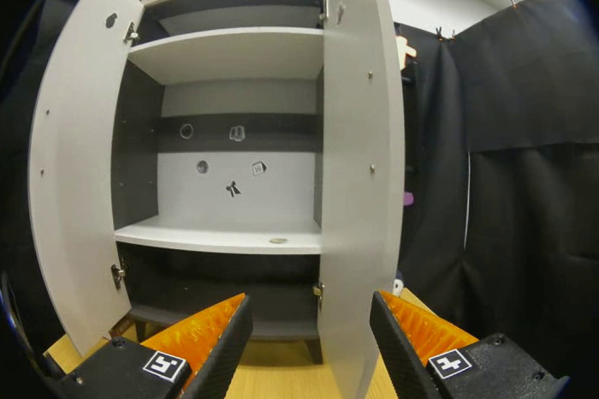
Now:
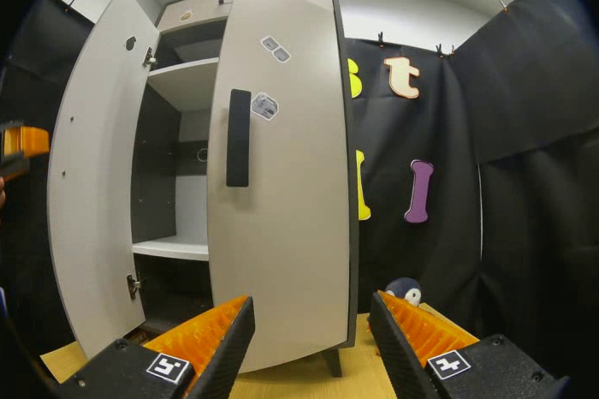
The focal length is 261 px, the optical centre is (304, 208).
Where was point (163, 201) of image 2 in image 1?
[144, 182]
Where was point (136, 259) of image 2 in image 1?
[119, 247]
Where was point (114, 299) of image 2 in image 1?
[100, 290]
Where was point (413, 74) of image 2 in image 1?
[410, 54]
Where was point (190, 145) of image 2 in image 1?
[173, 121]
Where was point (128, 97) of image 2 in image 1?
[108, 77]
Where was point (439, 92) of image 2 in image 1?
[435, 74]
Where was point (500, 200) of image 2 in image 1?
[487, 190]
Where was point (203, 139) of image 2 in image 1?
[187, 115]
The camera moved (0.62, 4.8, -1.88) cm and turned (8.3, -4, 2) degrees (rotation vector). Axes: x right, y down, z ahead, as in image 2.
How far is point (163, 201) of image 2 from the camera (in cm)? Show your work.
In image 1: (144, 182)
Lens distortion: too large to triangulate
Estimated depth ≈ 69.1 cm
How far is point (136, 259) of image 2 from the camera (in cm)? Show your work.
In image 1: (119, 247)
Lens distortion: too large to triangulate
Estimated depth ≈ 52.9 cm
